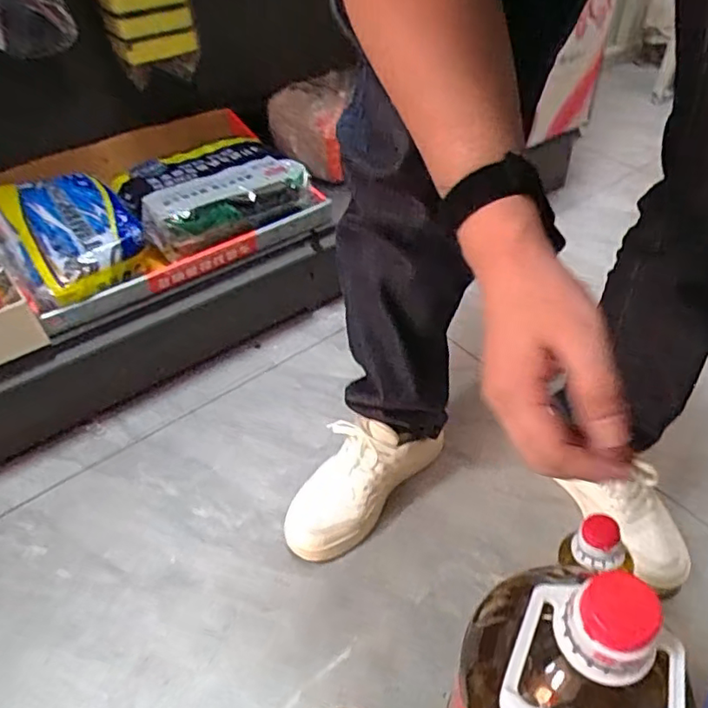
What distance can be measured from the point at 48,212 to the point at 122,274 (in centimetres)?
12.4

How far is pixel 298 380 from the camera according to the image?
0.890 m

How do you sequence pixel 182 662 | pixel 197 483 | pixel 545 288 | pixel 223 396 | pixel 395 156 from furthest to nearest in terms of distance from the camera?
pixel 223 396
pixel 197 483
pixel 182 662
pixel 395 156
pixel 545 288

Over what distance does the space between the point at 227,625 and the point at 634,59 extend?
177.8cm

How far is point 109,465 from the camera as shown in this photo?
2.626 ft

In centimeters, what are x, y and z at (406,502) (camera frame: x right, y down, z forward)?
(6.8, 19.1, 73.5)

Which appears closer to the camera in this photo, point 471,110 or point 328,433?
point 471,110

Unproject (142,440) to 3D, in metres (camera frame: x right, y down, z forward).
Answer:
(-0.291, 0.122, 0.826)

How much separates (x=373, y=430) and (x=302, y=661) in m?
0.259

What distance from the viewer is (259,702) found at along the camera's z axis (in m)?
0.578

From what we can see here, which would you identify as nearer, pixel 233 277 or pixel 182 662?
pixel 182 662

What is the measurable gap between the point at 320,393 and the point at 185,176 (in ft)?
1.177

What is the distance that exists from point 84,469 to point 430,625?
49.5 cm

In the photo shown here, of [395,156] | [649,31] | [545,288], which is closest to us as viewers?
[545,288]

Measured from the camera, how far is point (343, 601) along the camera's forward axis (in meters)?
0.650

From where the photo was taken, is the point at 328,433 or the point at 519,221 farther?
the point at 328,433

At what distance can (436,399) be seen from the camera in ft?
2.122

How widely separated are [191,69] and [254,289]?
32.3cm

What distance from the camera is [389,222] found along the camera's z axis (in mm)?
509

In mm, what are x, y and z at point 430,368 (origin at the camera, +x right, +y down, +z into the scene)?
(84, 17, 628)

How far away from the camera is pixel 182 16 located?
83.8cm

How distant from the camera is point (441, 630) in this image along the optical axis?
624 mm

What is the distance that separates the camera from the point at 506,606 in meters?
0.422
